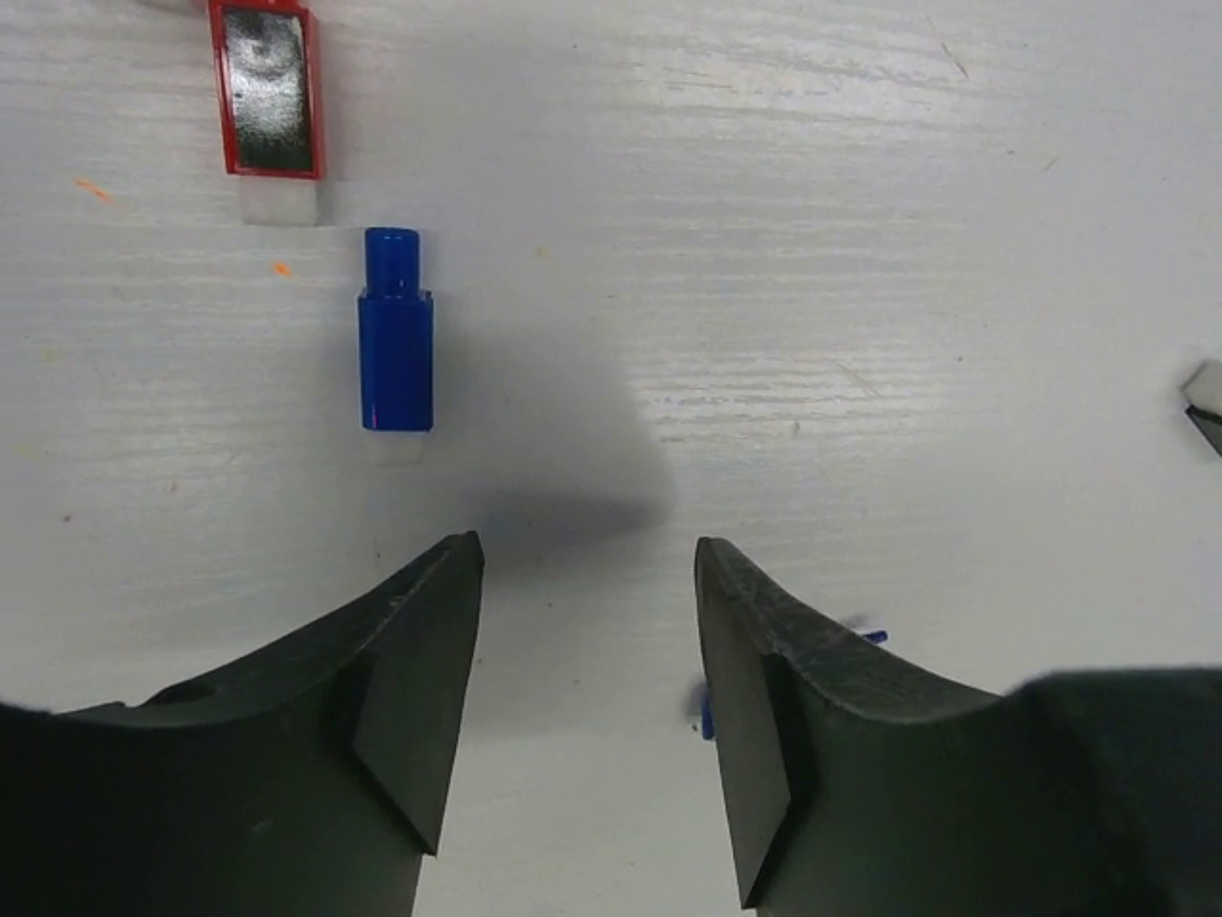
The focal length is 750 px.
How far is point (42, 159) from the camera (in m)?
0.112
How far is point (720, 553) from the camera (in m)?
0.129
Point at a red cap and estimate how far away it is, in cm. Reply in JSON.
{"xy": [268, 88], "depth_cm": 10.6}
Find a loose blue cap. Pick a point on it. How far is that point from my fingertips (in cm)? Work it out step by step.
Where the fingertips would meet: pixel (587, 550), depth ≈ 14.9 cm
Loose blue cap: pixel (396, 354), depth ≈ 12.3 cm
Forward = object depth - fingertip depth = 12.3 - 14.9 = -2.6 cm
Right of the fingertips ≈ -3.0 cm
Down from the fingertips ≈ -3.5 cm
Straight-line distance = sqrt(forward^2 + right^2 + down^2) = sqrt((-2.6)^2 + (-3.0)^2 + (-3.5)^2) = 5.3 cm
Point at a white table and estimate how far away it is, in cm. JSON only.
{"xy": [860, 230], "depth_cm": 14.5}
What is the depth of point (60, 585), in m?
0.138
